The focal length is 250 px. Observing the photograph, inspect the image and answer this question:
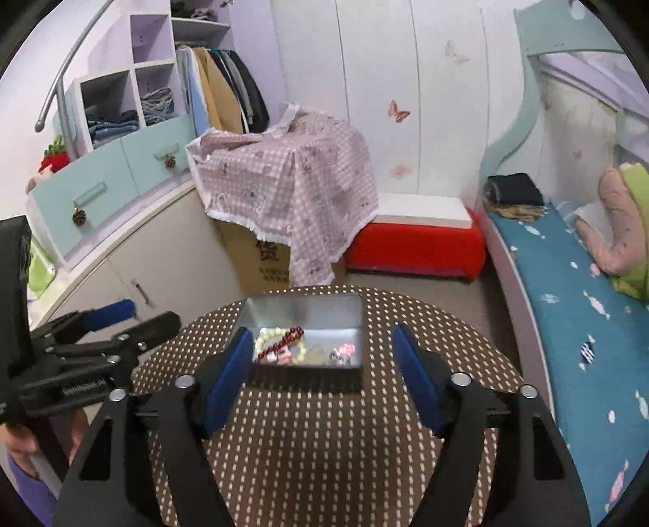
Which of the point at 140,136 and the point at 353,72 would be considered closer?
the point at 140,136

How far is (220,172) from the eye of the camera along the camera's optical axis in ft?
2.686

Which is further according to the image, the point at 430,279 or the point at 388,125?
the point at 430,279

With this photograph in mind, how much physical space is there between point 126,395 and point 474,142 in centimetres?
158.5

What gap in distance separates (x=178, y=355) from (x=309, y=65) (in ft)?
4.852

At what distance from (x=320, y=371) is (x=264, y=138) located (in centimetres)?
113.0

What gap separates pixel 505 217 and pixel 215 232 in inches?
55.32

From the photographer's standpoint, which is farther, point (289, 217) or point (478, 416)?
point (289, 217)

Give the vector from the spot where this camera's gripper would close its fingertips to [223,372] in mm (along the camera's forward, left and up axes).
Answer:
(-45, 37, -2)

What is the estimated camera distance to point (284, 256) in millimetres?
1010

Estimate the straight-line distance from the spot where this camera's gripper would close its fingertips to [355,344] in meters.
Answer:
0.190

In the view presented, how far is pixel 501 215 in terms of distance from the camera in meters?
1.024

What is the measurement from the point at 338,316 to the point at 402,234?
3.308 feet

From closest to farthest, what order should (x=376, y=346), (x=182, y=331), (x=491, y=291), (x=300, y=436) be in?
(x=300, y=436)
(x=376, y=346)
(x=182, y=331)
(x=491, y=291)

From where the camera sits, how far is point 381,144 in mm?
1278

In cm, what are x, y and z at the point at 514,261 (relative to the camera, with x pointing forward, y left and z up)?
(79.9, -79.5, 3.6)

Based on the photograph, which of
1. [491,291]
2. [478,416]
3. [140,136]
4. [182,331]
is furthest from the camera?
[491,291]

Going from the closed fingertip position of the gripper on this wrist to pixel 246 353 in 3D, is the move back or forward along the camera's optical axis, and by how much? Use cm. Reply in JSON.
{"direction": "back", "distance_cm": 2.0}

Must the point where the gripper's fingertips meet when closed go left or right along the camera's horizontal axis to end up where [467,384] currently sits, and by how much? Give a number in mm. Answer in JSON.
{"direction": "right", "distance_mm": 50}

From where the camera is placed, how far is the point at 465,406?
0.199 feet

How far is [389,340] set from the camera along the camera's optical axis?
30.4 centimetres

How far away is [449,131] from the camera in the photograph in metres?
1.102

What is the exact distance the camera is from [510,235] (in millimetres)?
900

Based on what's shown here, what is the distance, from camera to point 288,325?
333 mm

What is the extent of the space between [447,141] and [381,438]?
57.06 inches

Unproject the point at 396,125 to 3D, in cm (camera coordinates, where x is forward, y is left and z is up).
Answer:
(118.0, -42.5, 80.5)

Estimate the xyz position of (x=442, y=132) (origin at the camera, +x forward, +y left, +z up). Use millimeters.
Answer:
(1119, -681, 765)
